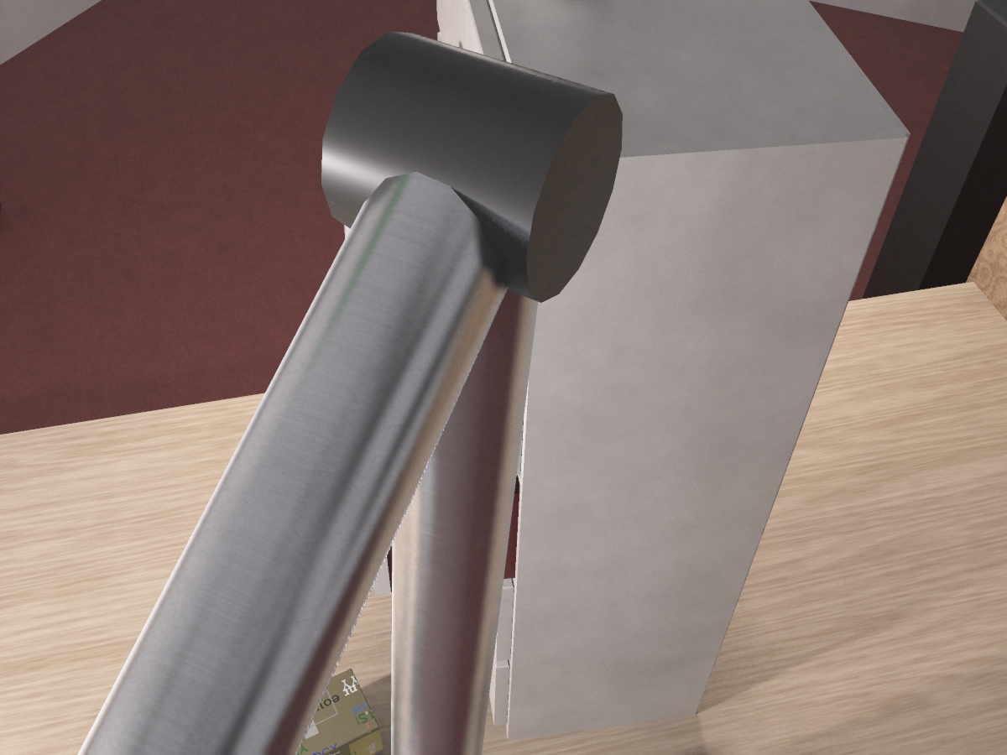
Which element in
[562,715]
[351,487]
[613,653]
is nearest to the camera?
[351,487]

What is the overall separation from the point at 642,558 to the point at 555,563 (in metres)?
0.066

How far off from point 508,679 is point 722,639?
18.8 cm

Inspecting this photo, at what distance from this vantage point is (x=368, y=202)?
1.032 feet

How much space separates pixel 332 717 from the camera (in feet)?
2.840

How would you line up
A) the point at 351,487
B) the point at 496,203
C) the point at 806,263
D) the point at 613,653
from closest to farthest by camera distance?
the point at 351,487, the point at 496,203, the point at 806,263, the point at 613,653

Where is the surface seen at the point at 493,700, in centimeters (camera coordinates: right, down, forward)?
(-1.0, 29.8, 91.4)

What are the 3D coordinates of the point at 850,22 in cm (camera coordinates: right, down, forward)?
(122.7, -125.7, 351.2)

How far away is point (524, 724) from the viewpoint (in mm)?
910

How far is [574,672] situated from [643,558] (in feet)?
0.566

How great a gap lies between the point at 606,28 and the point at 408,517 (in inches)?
11.93

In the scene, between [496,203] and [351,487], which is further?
[496,203]

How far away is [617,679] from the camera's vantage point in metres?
0.871

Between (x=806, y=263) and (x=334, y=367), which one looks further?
(x=806, y=263)

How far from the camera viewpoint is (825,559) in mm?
1077

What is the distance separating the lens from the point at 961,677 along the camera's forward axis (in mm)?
986

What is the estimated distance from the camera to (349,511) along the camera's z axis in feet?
0.903

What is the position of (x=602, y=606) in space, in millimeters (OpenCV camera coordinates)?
(78, 179, 775)

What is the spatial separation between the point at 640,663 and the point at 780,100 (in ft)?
1.716

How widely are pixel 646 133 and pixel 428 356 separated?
0.241m

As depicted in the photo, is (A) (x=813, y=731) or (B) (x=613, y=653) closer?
(B) (x=613, y=653)

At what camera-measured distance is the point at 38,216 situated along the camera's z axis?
104.82 inches

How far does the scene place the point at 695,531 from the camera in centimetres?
71.6
